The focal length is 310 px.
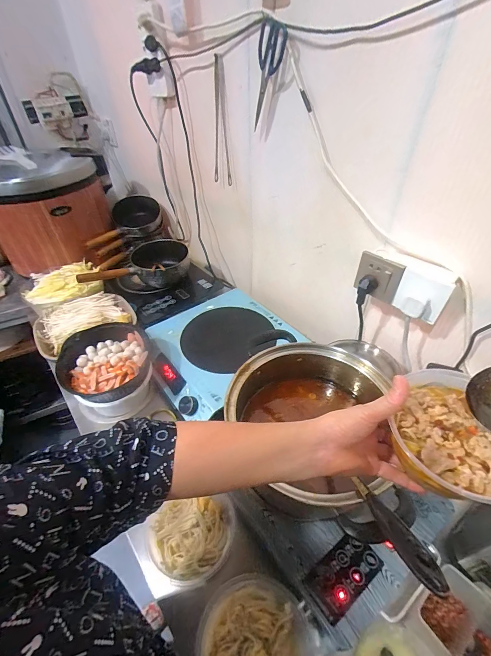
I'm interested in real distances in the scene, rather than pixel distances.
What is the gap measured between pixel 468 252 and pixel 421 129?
217 mm

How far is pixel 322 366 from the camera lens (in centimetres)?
57.7

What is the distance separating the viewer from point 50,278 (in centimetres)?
94.5

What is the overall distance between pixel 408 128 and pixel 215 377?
0.583 m

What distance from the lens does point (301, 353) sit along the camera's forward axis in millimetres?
571

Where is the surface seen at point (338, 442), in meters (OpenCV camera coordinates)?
(0.094, 0.115, 0.310)

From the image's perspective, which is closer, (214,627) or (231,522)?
(214,627)

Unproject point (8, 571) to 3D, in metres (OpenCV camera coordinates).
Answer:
(-0.151, 0.155, 0.196)

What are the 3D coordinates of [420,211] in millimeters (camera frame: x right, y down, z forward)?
(318, -211, 558)

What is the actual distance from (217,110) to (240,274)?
1.762 ft

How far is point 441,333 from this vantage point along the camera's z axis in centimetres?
61.7

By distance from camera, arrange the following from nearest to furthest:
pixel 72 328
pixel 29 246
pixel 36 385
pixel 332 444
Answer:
pixel 332 444
pixel 72 328
pixel 29 246
pixel 36 385

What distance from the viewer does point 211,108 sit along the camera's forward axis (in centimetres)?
67.3

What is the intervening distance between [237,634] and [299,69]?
883mm

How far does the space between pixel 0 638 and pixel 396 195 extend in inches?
28.29

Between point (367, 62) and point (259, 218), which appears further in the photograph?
point (259, 218)

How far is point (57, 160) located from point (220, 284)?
72.8 centimetres

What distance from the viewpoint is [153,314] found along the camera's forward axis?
907mm

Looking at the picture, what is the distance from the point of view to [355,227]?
0.650m

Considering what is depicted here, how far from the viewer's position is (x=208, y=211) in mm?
978

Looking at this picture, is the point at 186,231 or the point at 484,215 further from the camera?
the point at 186,231

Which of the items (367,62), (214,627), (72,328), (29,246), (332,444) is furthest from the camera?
(29,246)

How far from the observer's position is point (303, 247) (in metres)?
0.773
